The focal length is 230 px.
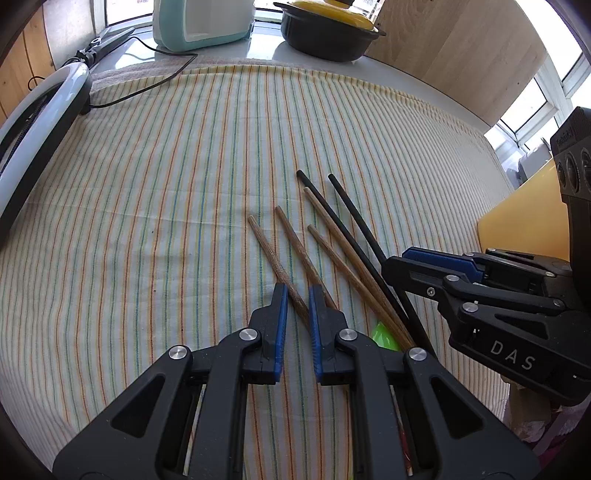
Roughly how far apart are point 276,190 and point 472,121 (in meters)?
0.597

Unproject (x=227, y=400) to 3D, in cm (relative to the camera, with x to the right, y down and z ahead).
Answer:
(-1.9, 4.5, 4.8)

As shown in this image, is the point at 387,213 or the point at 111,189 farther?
the point at 387,213

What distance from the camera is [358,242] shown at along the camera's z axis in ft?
0.504

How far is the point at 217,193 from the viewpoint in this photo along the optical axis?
14.1 centimetres

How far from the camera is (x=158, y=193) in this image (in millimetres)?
129

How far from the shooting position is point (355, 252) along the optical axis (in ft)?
0.478

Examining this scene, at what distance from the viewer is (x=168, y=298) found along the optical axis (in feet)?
0.354

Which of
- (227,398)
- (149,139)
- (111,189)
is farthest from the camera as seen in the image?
(149,139)

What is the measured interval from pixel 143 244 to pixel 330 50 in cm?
35.3

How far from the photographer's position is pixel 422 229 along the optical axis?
6.94 inches

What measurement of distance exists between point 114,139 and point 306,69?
0.736ft

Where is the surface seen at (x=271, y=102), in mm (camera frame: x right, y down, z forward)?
(-23, -125, 190)

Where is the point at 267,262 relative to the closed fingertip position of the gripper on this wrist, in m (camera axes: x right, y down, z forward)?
(-0.016, -0.018, 0.001)

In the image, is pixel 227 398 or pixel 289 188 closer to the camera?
pixel 227 398

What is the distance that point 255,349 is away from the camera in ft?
0.242

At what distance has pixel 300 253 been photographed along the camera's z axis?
138 millimetres

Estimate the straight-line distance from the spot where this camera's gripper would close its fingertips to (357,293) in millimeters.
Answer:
41

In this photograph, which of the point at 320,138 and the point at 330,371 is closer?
the point at 330,371

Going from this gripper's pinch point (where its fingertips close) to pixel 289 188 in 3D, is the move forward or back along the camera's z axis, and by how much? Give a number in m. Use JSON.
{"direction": "forward", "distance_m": 0.025}

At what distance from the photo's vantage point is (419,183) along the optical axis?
199 mm

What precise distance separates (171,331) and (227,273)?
0.154ft

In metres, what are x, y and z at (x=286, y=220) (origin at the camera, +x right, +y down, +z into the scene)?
(-0.006, -0.009, 0.144)

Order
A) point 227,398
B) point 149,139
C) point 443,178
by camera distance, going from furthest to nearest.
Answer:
point 443,178 > point 149,139 > point 227,398

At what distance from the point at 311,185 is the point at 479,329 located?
0.135m

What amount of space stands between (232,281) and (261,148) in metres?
0.101

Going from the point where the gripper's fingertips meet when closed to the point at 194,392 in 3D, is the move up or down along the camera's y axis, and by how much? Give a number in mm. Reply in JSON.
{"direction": "down", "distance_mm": 18}
